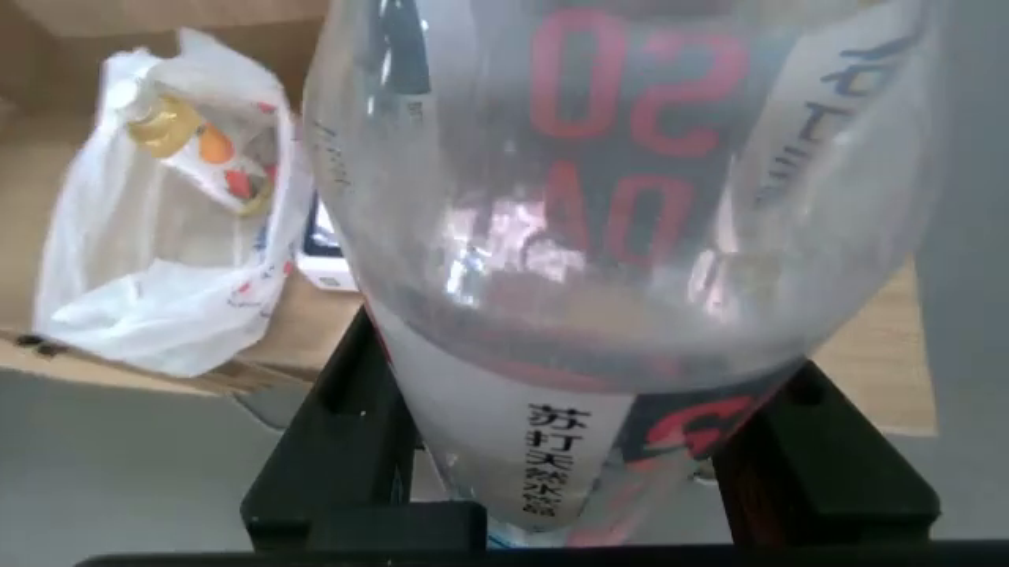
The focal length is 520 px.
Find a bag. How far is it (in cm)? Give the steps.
Pixel: (166, 270)
Endpoints: (130, 363), (237, 53)
Size in the image = sqrt((237 - 130)^2 + (363 - 53)^2) = 328 px
Actual size ≈ 33.3 cm
Depth = focal length * actual size / size in the image = 520 * 33.3 / 328 = 52.8 cm
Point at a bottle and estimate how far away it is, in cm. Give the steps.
Pixel: (169, 131)
Endpoints: (174, 168), (207, 122)
Size in the image = sqrt((207 - 174)^2 + (168 - 122)^2) = 57 px
Actual size ≈ 5.7 cm
Depth = focal length * actual size / size in the image = 520 * 5.7 / 57 = 52.0 cm
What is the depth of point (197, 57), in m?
0.53
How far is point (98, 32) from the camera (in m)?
0.80
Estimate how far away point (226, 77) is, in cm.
54.4
